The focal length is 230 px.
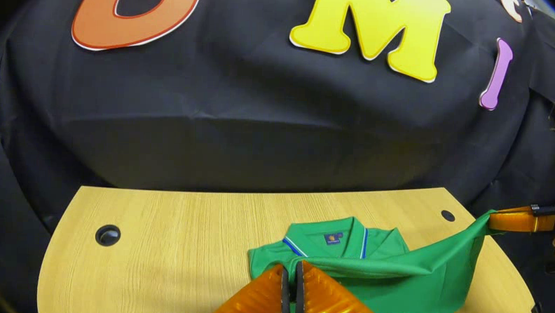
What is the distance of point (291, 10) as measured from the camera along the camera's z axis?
29.2 centimetres

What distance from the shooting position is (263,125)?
0.390 meters

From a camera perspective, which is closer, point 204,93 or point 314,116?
point 204,93

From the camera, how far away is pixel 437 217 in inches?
18.40

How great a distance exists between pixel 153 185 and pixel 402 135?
0.557m

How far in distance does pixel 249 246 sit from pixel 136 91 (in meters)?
0.351

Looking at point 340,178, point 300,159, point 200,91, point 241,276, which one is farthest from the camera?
point 340,178

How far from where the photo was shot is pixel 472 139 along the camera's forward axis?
49.6 centimetres

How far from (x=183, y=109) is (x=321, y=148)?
272 mm

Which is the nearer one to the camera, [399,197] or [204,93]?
[204,93]

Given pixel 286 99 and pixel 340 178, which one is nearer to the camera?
pixel 286 99

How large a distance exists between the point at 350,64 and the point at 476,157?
61.3 centimetres

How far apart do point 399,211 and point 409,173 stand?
0.444ft

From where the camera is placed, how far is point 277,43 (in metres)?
0.321

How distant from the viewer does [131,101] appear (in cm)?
31.4

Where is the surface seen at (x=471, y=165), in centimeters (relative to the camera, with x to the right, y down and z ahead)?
(66.7, 1.8, 56.2)

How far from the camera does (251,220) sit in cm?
39.2

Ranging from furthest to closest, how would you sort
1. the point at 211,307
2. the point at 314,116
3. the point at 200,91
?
the point at 314,116
the point at 200,91
the point at 211,307

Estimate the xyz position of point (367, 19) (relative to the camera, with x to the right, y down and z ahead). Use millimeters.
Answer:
(152, -286, 309)

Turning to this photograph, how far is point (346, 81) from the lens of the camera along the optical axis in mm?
368

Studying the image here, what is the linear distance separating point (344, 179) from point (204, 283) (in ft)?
1.269

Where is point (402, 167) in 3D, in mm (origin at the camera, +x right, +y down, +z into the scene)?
(322, 26, 514)

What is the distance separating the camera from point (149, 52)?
0.283m
